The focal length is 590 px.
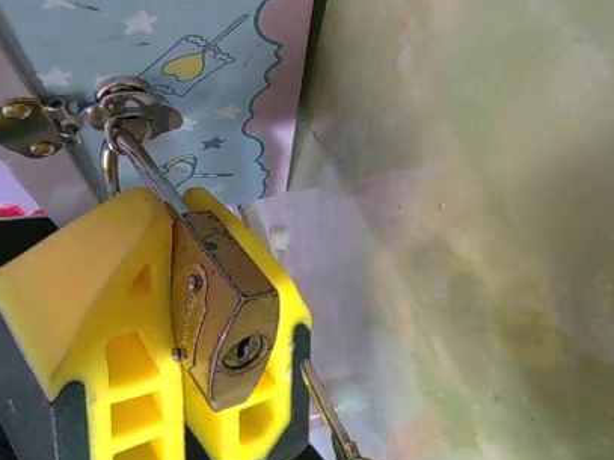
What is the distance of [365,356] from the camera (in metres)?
0.172

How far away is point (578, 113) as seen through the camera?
62 mm

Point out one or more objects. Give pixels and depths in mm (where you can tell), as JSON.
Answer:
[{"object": "brass padlock", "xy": [225, 314], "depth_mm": 102}, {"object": "key", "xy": [334, 424]}]

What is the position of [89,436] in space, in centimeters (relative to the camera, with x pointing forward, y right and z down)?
(10.9, -4.0, 3.8)

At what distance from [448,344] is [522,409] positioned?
25mm

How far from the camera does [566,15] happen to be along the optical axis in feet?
0.201

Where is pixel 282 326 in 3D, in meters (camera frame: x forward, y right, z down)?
(0.133, -0.005, 0.022)

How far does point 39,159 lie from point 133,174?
0.084 feet

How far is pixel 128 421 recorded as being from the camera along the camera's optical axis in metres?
0.115

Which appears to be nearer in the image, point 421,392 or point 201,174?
point 421,392

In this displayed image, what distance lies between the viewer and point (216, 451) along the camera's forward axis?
132 mm

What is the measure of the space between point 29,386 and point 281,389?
0.053 m

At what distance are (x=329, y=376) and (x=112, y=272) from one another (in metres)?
0.139

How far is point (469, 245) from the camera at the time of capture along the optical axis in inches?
3.68

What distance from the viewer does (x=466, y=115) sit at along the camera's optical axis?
0.280 feet

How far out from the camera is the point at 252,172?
195 millimetres

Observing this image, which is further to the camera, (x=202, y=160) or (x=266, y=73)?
(x=202, y=160)
